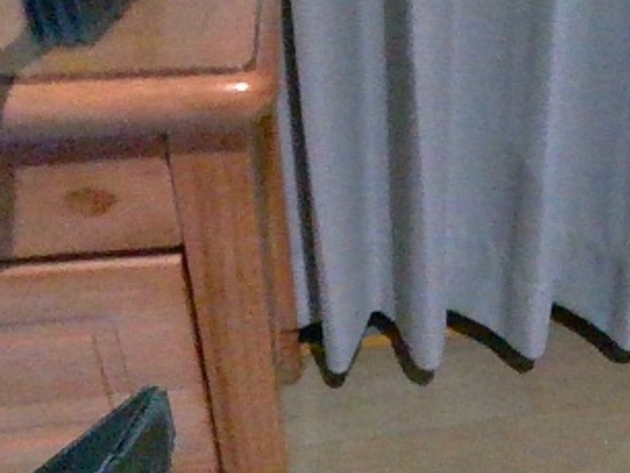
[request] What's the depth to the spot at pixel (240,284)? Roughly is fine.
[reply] It's about 0.45 m away.
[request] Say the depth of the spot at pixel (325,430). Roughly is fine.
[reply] I'd estimate 0.96 m.
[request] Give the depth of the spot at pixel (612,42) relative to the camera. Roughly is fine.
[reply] About 0.80 m.
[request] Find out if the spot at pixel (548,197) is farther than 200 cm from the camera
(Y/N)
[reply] N
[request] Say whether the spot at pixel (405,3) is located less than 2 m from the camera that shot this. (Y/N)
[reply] Y
